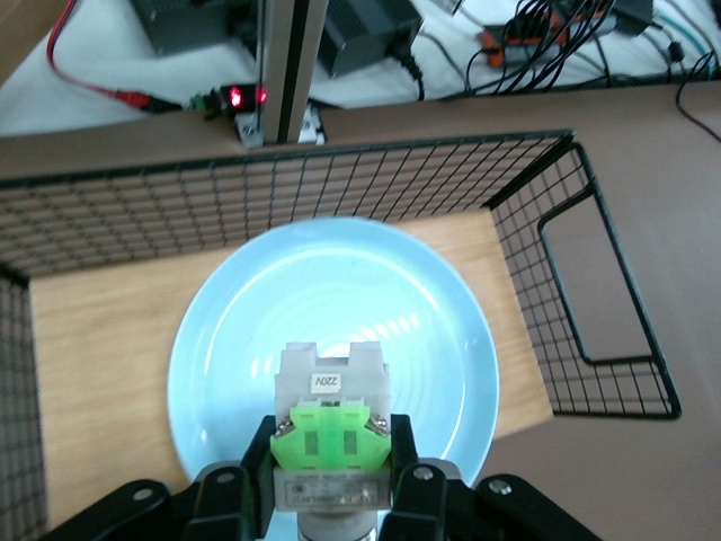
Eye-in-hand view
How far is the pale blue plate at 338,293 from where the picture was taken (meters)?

0.274 m

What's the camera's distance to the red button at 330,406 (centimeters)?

13.1 cm

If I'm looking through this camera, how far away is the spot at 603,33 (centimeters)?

64.5 cm

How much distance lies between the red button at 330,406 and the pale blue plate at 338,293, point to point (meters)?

0.145 m

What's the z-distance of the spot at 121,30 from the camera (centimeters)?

45.1 cm

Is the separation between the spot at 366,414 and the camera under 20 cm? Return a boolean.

true

